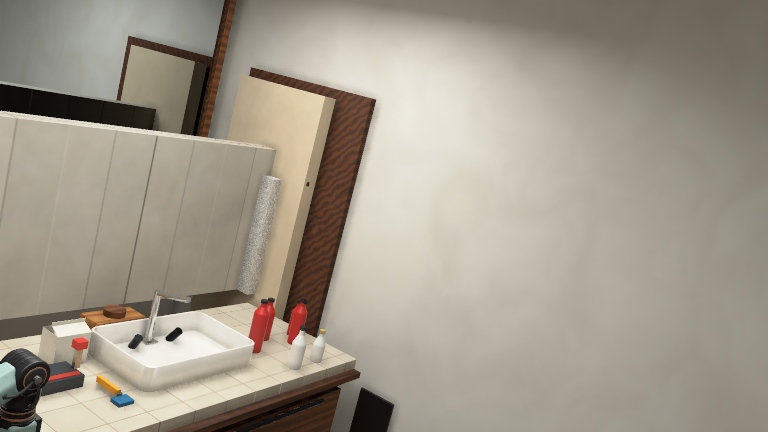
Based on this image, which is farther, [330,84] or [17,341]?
[330,84]

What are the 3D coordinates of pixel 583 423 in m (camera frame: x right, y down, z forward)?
(0.827, 0.861, 2.757)

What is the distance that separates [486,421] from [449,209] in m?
0.973

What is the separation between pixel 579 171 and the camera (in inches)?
108.87

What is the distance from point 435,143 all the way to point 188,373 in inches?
58.76

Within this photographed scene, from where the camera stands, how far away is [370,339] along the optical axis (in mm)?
3328

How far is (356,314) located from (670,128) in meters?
1.704

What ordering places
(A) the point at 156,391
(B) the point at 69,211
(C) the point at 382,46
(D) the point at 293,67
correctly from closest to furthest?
(A) the point at 156,391 → (B) the point at 69,211 → (C) the point at 382,46 → (D) the point at 293,67

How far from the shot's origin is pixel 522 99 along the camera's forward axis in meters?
2.899

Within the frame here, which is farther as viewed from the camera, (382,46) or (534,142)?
(382,46)

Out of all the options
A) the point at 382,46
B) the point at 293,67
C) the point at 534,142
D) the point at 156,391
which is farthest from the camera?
the point at 293,67

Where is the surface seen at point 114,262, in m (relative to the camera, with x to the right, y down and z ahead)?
(-1.154, 0.199, 2.846)

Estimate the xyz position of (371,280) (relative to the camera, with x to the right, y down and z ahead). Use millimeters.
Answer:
(-63, 323, 3325)

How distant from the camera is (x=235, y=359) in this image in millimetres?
2687

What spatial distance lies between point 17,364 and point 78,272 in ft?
5.087

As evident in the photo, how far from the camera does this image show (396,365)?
3246 mm

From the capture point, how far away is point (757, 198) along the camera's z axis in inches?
95.18

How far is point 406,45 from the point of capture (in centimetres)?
321.5

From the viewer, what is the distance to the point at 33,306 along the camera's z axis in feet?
8.520

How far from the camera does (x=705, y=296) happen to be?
2.510m

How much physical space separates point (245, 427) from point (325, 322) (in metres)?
1.021

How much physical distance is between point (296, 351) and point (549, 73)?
1.604 meters

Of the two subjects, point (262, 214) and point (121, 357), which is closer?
point (121, 357)
